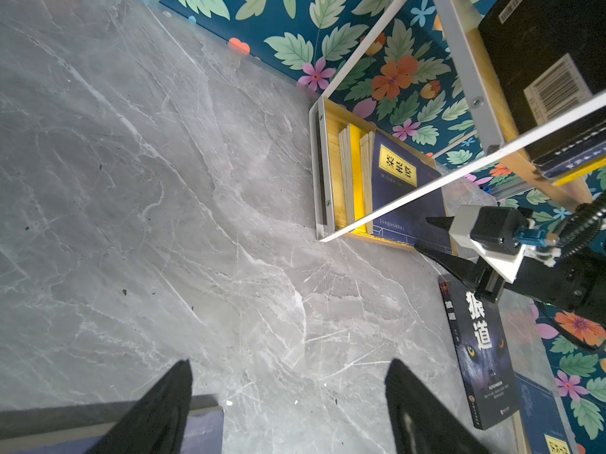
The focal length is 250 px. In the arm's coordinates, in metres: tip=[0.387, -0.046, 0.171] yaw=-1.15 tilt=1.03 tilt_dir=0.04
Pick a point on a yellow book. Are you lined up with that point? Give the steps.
Yellow book: pixel (569, 177)
Spot straight below the gripper: (190, 370)
Offset right in the picture ≈ 0.203 m
Offset up in the picture ≈ 0.119 m
Picture right, in the arm's axes = (cos(yaw), sin(yaw)) = (cos(-1.15), sin(-1.15)) = (0.408, -0.913)
Picture up, in the arm's axes = (-sin(yaw), cos(yaw)) = (0.913, 0.408)
Move = offset right × picture right + offset up × picture up = 0.203 × (0.408, -0.913) + 0.119 × (0.913, 0.408) = (0.191, -0.137) m
Goal = tip + move = (0.387, -0.046) + (0.191, -0.137) = (0.578, -0.183) m
Length of the move = √(0.191² + (-0.137)²) = 0.235 m
Lined up (within 0.02 m)? 0.235 ≥ 0.02, so no
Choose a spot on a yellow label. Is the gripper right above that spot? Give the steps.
Yellow label: pixel (392, 163)
Spot straight below the gripper: (190, 370)
Offset right in the picture ≈ 0.214 m
Offset up in the picture ≈ 0.235 m
Picture right, in the arm's axes = (cos(yaw), sin(yaw)) = (cos(-1.15), sin(-1.15)) = (0.408, -0.913)
Picture up, in the arm's axes = (-sin(yaw), cos(yaw)) = (0.913, 0.408)
Move = offset right × picture right + offset up × picture up = 0.214 × (0.408, -0.913) + 0.235 × (0.913, 0.408) = (0.302, -0.100) m
Goal = tip + move = (0.387, -0.046) + (0.302, -0.100) = (0.689, -0.146) m
Length of the move = √(0.302² + (-0.100)²) = 0.318 m
Lined up (within 0.02 m)? 0.318 ≥ 0.02, so no
